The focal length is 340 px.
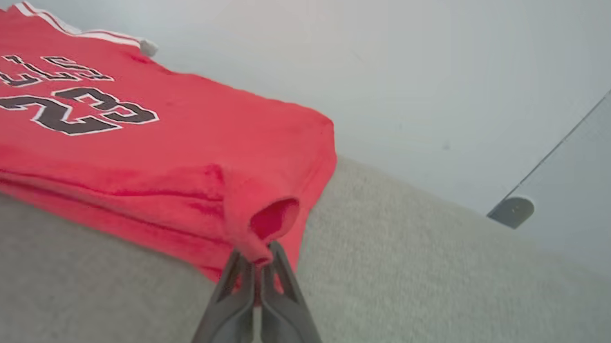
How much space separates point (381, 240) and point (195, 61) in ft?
1.21

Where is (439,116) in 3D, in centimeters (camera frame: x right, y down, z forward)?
(16.0, -6.6, 44.4)

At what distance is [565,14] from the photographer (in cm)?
35.2

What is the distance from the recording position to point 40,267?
0.516 feet

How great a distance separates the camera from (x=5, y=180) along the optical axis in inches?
6.91

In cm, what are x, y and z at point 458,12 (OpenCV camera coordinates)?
(15.1, -15.9, 37.2)

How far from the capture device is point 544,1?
1.145 feet

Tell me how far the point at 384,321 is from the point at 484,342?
6.7 centimetres

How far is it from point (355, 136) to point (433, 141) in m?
0.10

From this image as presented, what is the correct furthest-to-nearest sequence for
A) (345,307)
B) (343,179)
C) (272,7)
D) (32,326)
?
(272,7)
(343,179)
(345,307)
(32,326)

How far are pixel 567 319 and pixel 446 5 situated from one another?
0.973 ft

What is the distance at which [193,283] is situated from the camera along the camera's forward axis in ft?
0.58

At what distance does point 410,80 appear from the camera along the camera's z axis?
1.395 ft

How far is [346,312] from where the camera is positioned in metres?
0.20

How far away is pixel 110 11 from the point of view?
46.3 cm

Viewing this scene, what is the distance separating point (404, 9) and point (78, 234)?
14.53 inches

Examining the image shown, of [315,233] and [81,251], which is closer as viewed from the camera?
[81,251]

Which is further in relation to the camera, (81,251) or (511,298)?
(511,298)

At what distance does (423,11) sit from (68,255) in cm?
38.7

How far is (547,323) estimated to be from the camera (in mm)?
251

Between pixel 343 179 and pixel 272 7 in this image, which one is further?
pixel 272 7

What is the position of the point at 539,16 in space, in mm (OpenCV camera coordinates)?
(219, -146, 357)

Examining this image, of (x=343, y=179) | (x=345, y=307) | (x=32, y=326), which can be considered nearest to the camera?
(x=32, y=326)
